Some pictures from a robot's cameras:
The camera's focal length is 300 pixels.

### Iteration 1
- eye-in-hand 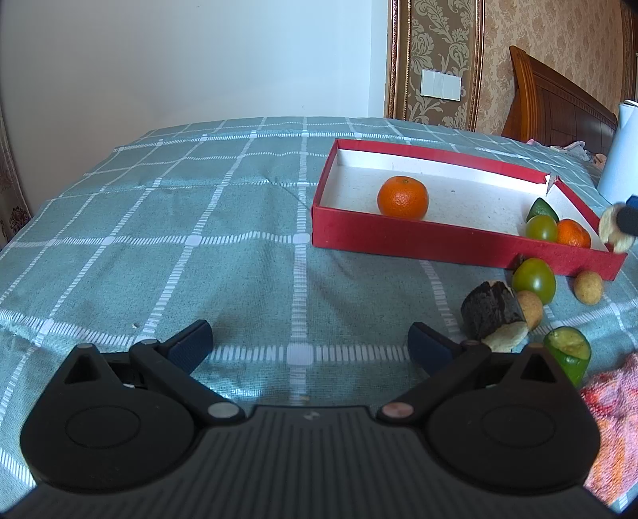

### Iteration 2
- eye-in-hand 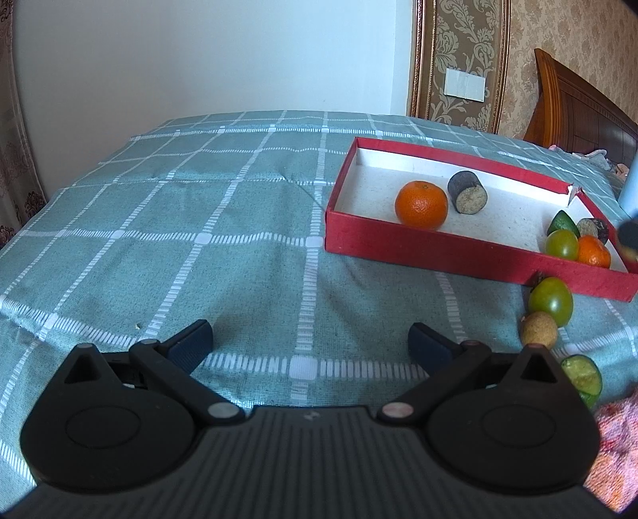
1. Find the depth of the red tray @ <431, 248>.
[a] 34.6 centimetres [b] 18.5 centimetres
[b] 18.5 centimetres
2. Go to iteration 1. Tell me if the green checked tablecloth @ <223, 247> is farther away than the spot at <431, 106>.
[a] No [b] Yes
[a] No
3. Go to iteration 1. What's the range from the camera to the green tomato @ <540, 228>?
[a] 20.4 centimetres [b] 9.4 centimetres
[a] 20.4 centimetres
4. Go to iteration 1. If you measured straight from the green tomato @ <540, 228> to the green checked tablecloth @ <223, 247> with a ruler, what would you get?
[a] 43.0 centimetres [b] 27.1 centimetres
[b] 27.1 centimetres
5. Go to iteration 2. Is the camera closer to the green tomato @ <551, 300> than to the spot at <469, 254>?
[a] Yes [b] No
[a] Yes
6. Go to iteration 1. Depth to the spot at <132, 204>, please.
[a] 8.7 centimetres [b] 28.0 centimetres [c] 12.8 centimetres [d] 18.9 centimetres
[b] 28.0 centimetres
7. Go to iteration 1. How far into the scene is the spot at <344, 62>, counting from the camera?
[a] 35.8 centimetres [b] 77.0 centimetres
[b] 77.0 centimetres
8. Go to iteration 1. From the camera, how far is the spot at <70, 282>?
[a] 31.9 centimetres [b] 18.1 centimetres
[b] 18.1 centimetres
